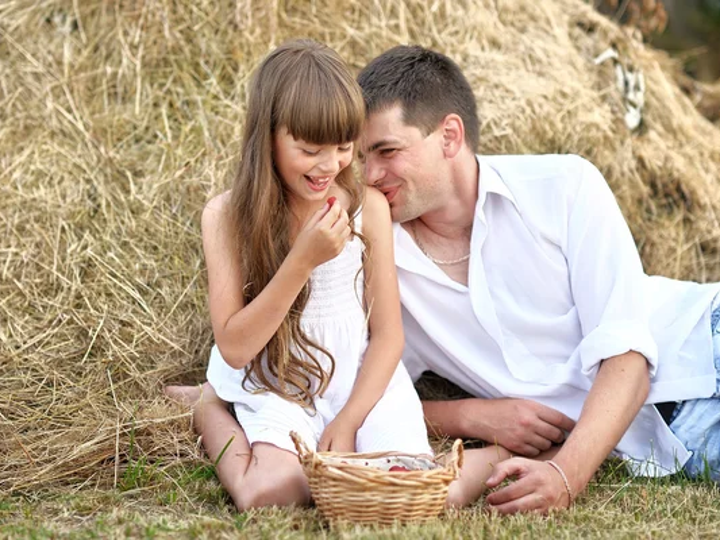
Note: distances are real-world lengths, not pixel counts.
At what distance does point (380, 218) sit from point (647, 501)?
120cm

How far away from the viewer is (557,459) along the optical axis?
2959 millimetres

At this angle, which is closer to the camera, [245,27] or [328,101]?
[328,101]

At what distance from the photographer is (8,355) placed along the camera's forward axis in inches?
148

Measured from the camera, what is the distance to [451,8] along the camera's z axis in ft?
17.1

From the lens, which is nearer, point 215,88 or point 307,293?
point 307,293

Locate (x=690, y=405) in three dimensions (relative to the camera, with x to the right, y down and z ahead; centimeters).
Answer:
(110, 45, 333)

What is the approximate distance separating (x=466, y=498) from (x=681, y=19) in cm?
1104

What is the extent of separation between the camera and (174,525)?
2.70m

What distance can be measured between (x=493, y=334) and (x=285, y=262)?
0.88 metres

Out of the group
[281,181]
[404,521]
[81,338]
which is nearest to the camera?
[404,521]

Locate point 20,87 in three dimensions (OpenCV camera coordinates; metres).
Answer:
(-1.58, -0.85, 4.73)

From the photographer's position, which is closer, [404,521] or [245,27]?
[404,521]

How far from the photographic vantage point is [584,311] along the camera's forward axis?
3.34m

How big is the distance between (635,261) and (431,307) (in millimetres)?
717

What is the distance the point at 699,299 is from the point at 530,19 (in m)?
2.49

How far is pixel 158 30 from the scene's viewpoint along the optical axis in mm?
4787

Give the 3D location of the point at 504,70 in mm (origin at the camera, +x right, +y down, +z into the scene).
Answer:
(723, -997, 5042)

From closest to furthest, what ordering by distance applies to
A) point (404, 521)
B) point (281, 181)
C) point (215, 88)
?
point (404, 521) → point (281, 181) → point (215, 88)

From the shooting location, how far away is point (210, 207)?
3183mm

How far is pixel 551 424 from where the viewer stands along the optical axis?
3381 millimetres

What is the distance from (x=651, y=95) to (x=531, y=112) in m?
0.98

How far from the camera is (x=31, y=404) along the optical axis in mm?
3560
